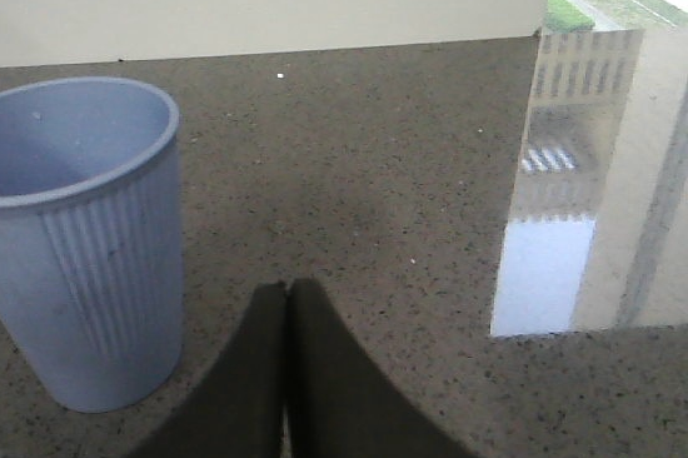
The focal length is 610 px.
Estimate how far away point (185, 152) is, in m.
0.396
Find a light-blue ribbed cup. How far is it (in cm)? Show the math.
Pixel: (50, 179)
Edge pixels: (9, 90), (179, 352)
Apparent span = √((179 - 9)² + (352 - 90)²) = 312 px
True span ≈ 11.9 cm
Distance = focal length × true span / apparent span = 610 × 11.9 / 312 = 23.3 cm
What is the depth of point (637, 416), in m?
0.221
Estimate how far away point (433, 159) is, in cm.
37.4
